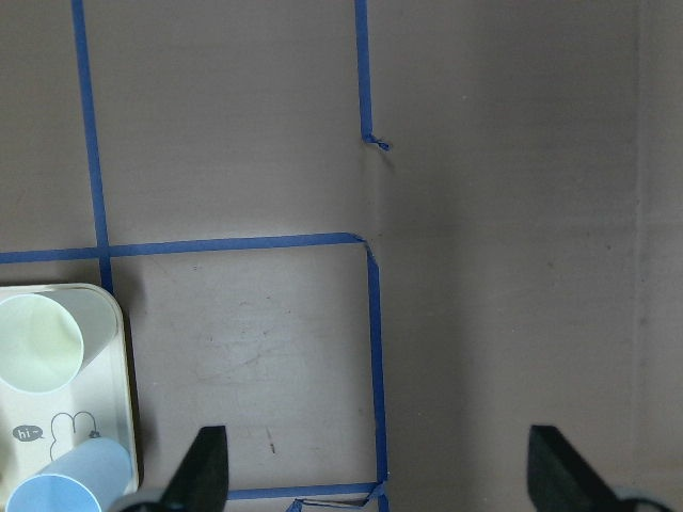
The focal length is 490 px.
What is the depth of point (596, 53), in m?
0.427
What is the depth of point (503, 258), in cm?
44.7
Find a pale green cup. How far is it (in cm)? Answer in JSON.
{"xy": [37, 341], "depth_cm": 43.4}
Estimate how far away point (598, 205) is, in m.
0.442
